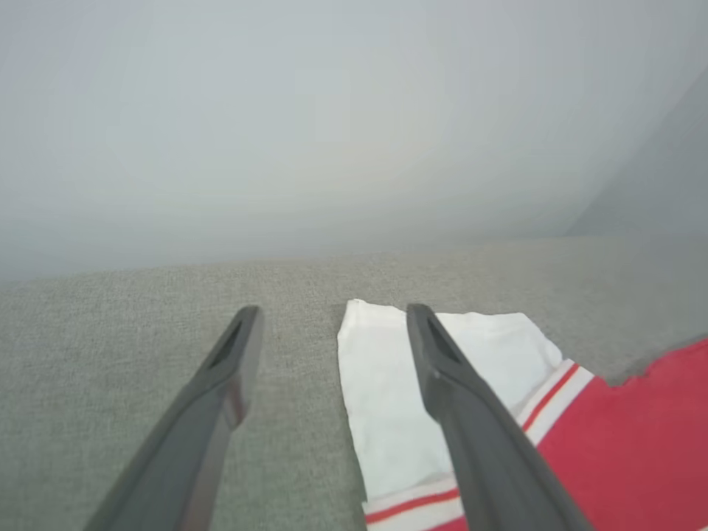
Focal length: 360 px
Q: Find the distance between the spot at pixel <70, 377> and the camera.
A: 20.3 cm
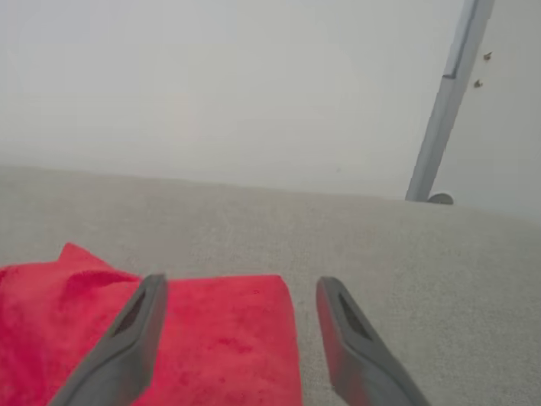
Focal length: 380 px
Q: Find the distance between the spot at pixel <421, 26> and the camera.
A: 50.3 cm
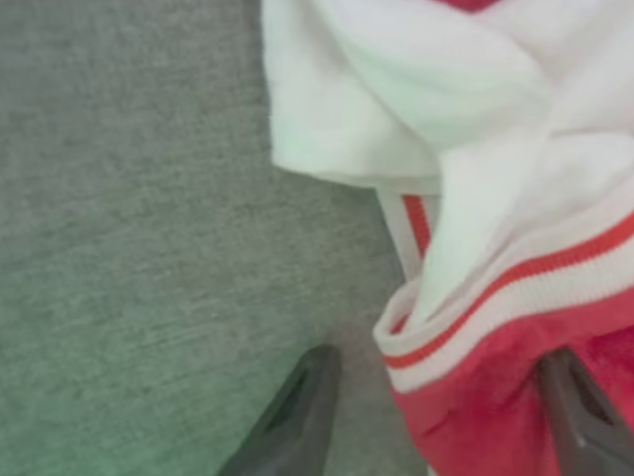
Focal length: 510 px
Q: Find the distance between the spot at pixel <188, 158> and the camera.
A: 12.0 cm
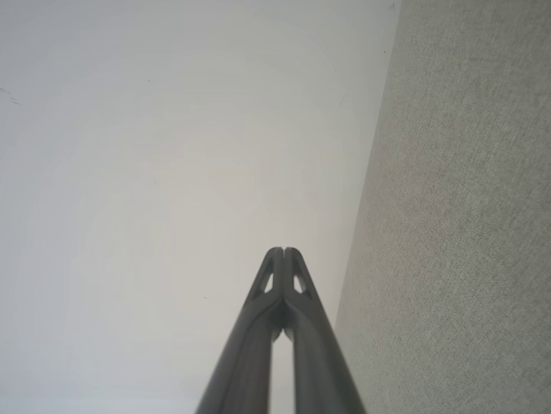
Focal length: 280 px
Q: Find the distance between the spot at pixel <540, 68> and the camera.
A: 13.0 cm
